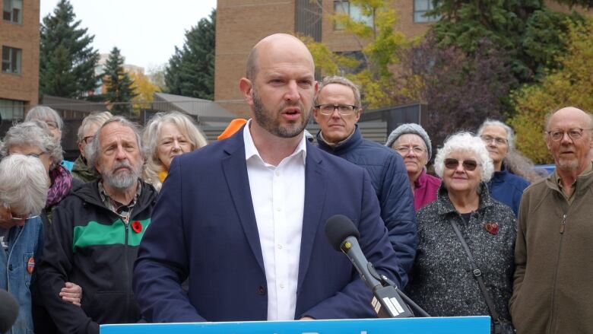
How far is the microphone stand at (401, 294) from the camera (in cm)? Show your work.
Edges: (380, 276), (426, 317)
True size ≈ 21.7 cm
Size in the image = √((426 - 380)² + (317 - 276)²) = 62 px
Focal length ≈ 800 px
Distance from the camera = focal length · true size / size in the image = 800 · 21.7 / 62 = 280.0 cm
